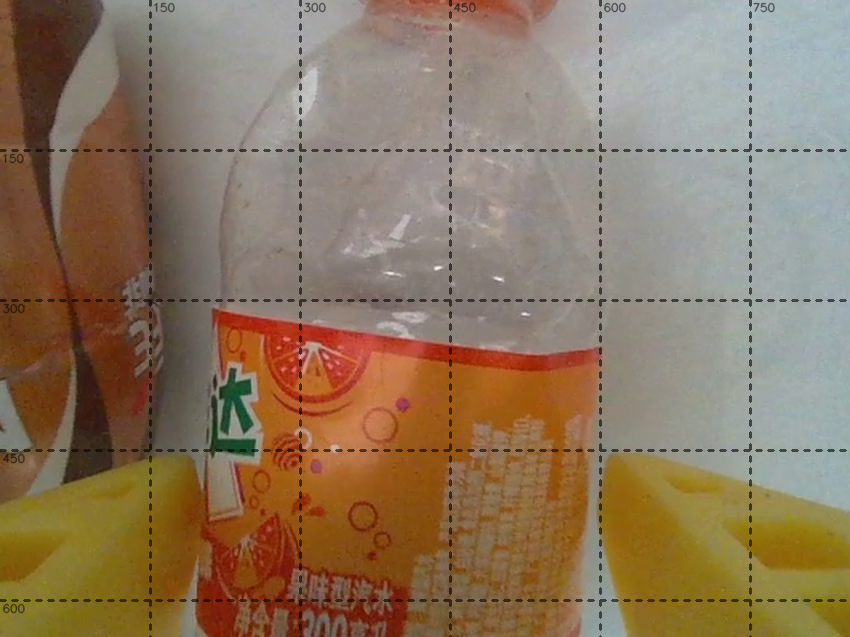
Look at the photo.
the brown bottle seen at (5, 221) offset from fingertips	5.8 cm to the left; 3.6 cm up; 1.5 cm forward.
